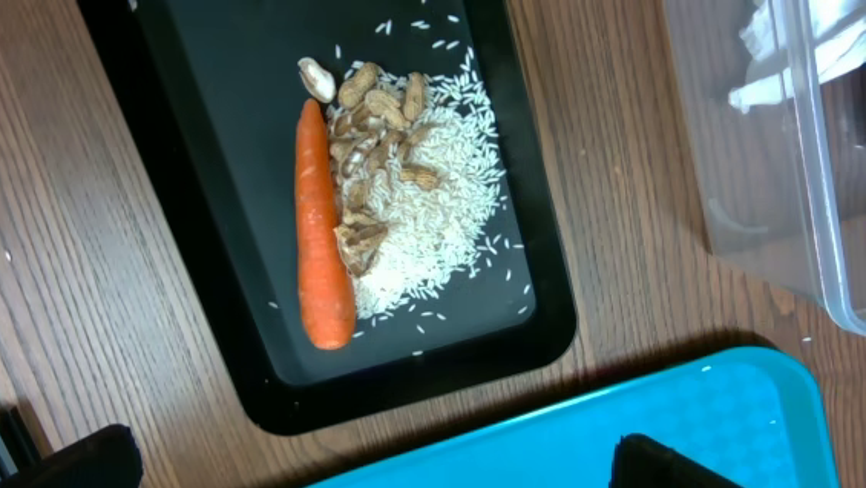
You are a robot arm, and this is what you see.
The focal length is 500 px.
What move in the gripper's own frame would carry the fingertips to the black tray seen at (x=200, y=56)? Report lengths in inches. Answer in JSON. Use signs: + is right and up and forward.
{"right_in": -3.8, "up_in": 2.4, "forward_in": 8.7}
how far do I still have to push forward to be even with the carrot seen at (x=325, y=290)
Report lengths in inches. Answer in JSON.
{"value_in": 6.6}
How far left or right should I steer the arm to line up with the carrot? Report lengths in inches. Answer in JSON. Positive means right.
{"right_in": -1.1}
